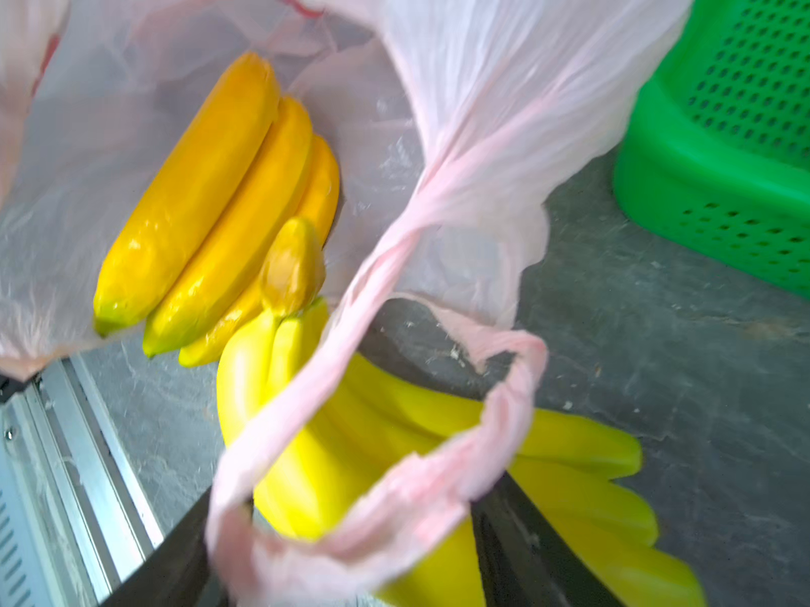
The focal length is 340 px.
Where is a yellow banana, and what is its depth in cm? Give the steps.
Position in the image: (183, 203)
Edge pixels: (98, 332), (271, 68)
Size in pixels = sqrt((271 - 98)^2 + (332 - 68)^2) = 316 px
Real size ≈ 17.6 cm
Distance = focal length * real size / size in pixels = 340 * 17.6 / 316 = 18.9 cm
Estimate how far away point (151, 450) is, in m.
0.25
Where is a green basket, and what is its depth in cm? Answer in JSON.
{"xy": [733, 175], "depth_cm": 11.4}
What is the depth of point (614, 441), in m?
0.16
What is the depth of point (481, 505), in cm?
7.8
